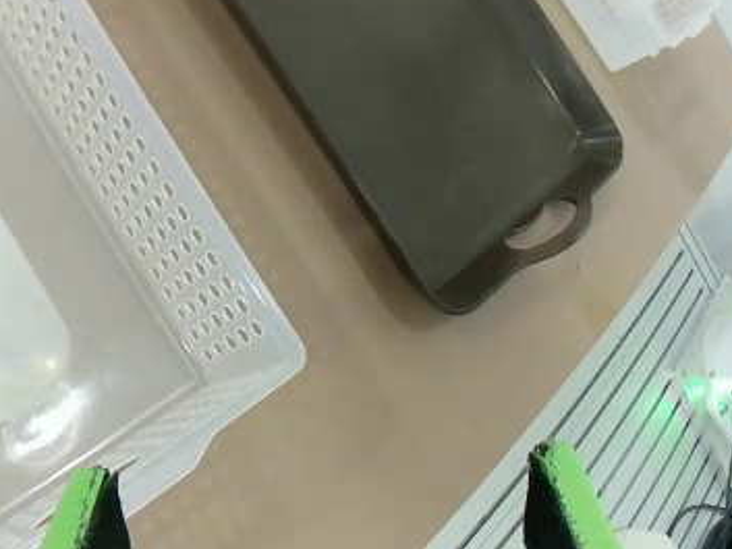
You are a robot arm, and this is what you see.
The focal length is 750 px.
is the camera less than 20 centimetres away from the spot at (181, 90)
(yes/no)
no
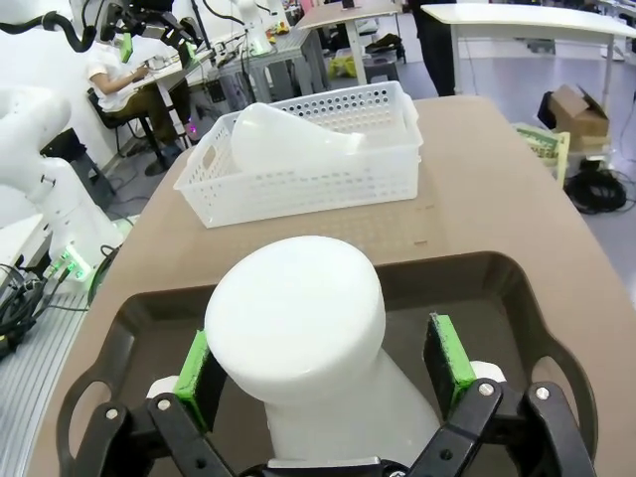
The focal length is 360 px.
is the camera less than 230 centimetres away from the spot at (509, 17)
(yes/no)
yes
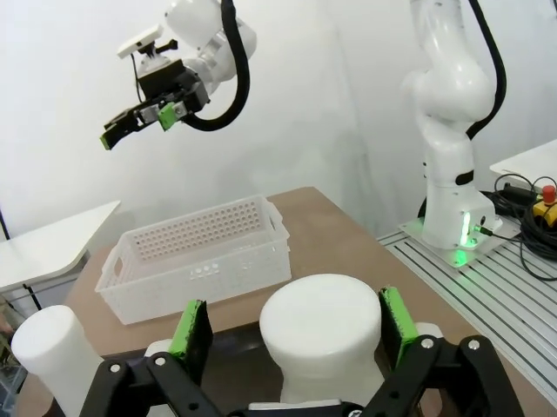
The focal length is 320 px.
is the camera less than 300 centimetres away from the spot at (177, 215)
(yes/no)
yes
